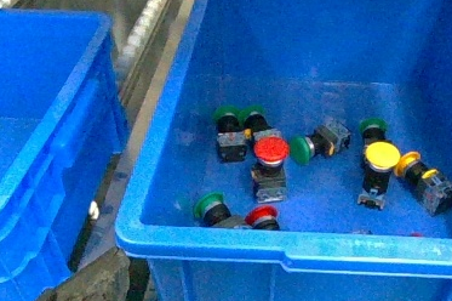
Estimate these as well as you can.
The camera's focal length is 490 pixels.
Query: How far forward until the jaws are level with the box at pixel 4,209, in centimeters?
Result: Approx. 21.7 centimeters.
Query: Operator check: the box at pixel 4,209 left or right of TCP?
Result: Left.
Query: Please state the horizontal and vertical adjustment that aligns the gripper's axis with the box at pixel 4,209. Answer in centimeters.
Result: Left by 21.4 centimeters, then down by 13.7 centimeters.
